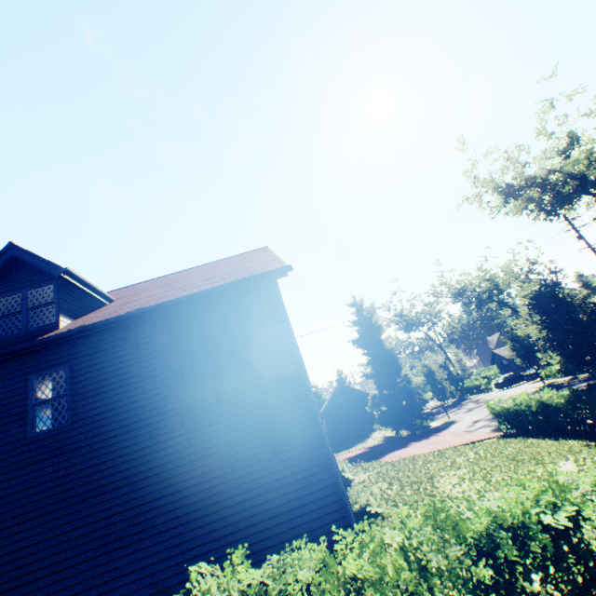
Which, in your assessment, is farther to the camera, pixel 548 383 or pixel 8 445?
pixel 548 383

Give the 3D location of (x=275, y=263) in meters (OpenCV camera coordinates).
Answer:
(-0.77, -1.17, 10.02)

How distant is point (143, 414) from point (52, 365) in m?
3.06

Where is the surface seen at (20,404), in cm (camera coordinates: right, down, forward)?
(-725, 279, 780)

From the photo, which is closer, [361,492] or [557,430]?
[361,492]

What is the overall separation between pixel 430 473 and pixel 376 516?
186 inches

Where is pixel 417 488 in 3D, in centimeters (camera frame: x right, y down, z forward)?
(350, 557, 872)

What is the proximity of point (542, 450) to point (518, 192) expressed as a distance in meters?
25.2

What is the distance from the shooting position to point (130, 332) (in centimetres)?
852

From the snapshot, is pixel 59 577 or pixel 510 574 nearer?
pixel 510 574

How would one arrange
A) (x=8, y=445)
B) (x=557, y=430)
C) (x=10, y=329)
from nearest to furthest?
(x=8, y=445) → (x=10, y=329) → (x=557, y=430)

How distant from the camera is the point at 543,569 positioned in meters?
3.26

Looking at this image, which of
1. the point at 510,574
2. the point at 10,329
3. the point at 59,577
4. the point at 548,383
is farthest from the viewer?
the point at 548,383

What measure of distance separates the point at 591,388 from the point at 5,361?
68.0ft

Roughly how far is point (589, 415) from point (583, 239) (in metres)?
16.3

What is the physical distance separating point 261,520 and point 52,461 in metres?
5.28

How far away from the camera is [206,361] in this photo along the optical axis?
816 cm

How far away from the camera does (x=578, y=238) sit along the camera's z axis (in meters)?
22.9

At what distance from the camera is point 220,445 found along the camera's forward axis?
24.1ft

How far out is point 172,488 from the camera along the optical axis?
7000 millimetres

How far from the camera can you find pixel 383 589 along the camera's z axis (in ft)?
10.2

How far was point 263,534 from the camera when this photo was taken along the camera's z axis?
6.63 metres

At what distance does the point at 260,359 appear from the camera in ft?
26.8
